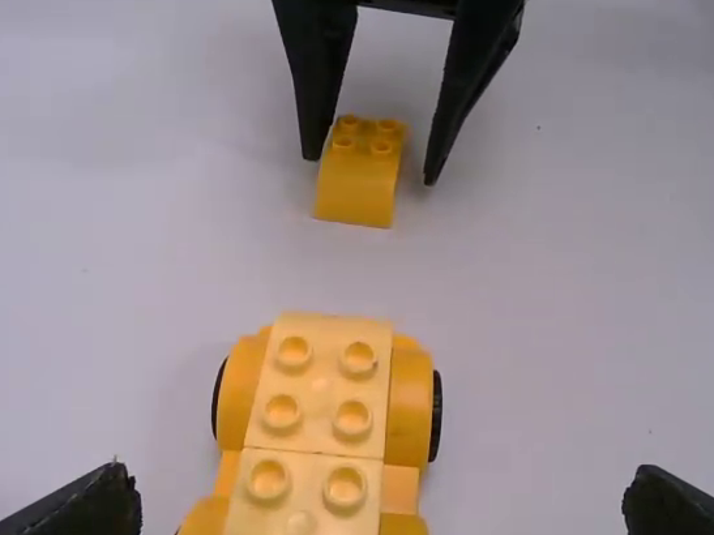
- If we only count the gripper's forward direction, how far is the yellow block seen at 362,155 from the fingertips in centimeters?
- 14.2 cm in the pointing direction.
- Compute the lateral displacement of the yellow block seen at 362,155 from the center of the fingertips. Answer in centimeters.
- It comes to 0.6 cm to the left.
- From fingertips to the yellow build seen at 310,530, what's the distance in centimeters?
- Around 1.9 cm, I'd say.
- What's the gripper-frame vertical offset between the gripper's line and the yellow block seen at 362,155 in centimeters?
- Moving 3.8 cm up aligns it.
